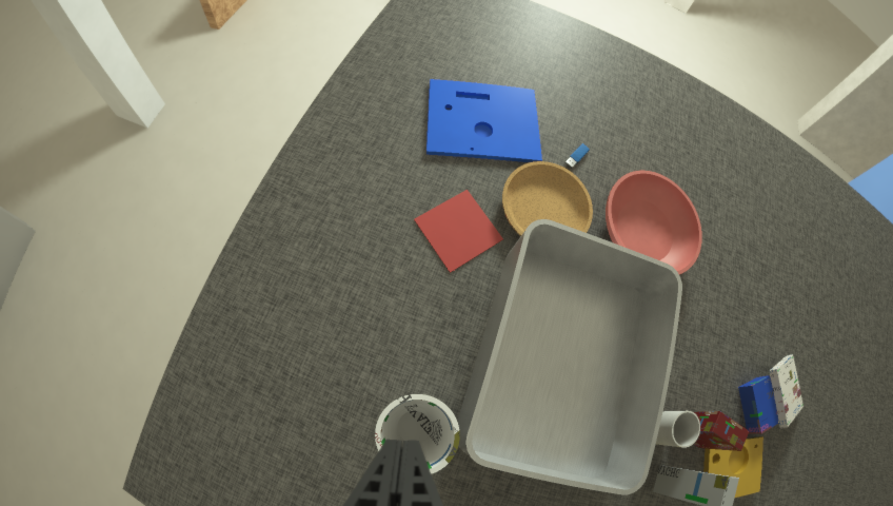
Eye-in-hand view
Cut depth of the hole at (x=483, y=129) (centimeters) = 0.7
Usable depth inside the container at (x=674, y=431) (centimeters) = 6.6
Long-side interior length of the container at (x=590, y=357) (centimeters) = 24.4
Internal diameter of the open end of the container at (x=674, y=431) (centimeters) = 3.9
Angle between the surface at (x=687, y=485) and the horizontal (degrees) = 90
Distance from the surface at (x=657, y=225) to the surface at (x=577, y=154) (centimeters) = 15.1
